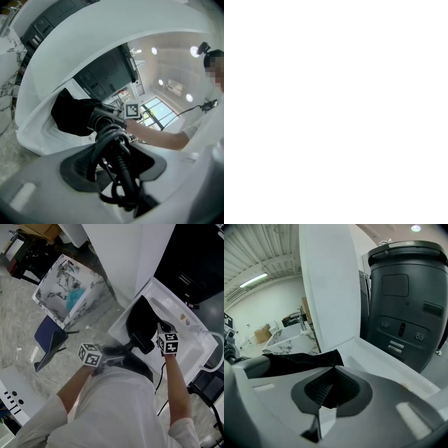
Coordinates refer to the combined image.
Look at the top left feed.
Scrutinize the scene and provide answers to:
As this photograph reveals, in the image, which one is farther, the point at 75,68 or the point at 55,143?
the point at 75,68

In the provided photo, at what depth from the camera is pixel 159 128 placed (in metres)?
4.631

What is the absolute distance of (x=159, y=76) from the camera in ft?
16.228

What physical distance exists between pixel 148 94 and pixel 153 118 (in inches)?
110.92

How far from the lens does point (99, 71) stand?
1.980 ft

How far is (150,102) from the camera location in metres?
6.265

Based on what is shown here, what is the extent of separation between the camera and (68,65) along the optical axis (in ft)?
0.711

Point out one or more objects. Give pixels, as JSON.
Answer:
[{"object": "hair dryer", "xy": [73, 114]}]

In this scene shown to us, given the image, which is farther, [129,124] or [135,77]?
[135,77]

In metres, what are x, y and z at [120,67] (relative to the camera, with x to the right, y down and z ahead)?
(0.092, -0.475, 0.624)

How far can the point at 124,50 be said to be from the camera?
0.474 metres

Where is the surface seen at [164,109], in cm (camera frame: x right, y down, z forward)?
(477.4, -25.2, 513.9)

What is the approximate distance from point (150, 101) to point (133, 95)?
191.7 cm

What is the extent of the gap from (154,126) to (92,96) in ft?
19.248

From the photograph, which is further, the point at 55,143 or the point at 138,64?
the point at 138,64

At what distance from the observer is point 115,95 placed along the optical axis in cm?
441.8

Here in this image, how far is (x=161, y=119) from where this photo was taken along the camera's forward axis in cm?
491.3

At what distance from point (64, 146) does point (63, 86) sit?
0.312m
